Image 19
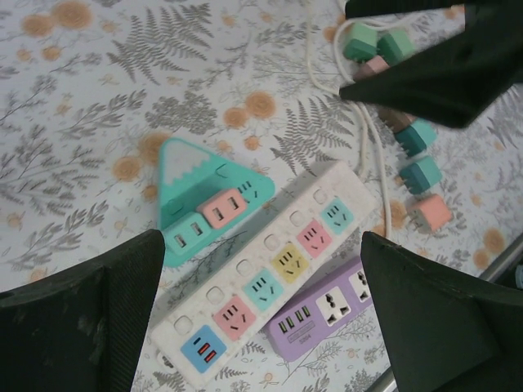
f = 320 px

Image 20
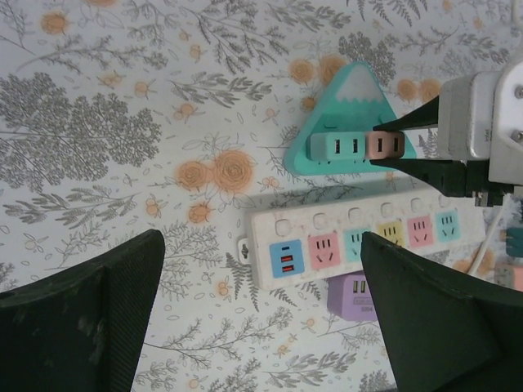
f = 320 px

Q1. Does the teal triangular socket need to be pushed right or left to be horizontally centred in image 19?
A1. right

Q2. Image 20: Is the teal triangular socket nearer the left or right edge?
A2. right

